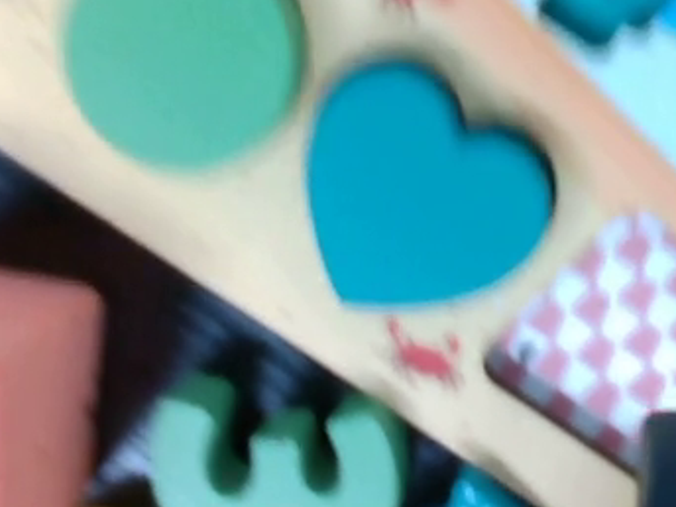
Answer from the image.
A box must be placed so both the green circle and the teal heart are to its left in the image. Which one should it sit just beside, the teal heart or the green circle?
The teal heart

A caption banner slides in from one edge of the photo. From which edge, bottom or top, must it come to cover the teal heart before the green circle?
Bottom

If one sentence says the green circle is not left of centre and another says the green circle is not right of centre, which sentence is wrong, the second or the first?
The first

